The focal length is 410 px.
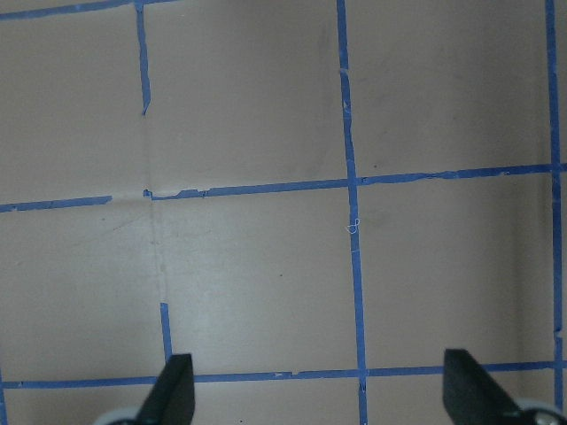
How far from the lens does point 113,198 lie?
0.523 m

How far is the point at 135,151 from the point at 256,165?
15.4 cm

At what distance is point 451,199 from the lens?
0.495 metres

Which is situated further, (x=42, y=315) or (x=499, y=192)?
(x=42, y=315)

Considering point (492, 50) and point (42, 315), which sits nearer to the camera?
point (492, 50)

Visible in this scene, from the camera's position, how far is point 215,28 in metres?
0.498

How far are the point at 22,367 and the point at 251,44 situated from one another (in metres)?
0.519

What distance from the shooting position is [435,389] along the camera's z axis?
51.5cm

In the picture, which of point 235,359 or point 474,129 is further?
point 235,359

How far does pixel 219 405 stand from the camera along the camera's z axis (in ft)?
1.757

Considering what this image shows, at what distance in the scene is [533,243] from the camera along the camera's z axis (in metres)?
0.493

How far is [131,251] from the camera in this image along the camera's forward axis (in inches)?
20.76

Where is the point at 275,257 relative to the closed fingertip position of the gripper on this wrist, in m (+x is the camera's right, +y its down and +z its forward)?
(-0.023, -0.002, 0.355)

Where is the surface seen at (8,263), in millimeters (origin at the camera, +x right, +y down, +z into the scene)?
(-364, 67, 540)

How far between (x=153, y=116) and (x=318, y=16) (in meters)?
0.233

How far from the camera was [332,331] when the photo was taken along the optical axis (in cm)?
51.8

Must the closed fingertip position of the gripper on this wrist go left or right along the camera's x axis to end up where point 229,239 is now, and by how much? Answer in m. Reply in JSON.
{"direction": "left", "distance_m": 0.082}

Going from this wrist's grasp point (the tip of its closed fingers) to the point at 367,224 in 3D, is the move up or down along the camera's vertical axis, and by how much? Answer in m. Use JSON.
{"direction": "up", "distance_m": 0.043}

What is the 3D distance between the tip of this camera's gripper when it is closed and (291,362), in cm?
38.8

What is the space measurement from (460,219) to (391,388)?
228 mm

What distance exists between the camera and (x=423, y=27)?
48.1cm

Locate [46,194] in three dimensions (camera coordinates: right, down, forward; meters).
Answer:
(-0.307, -0.024, 0.529)

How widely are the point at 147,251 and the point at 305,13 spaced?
1.152ft

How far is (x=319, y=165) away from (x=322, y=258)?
0.116 metres

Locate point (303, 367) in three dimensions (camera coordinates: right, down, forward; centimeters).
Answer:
(2.3, 19.6, 52.4)
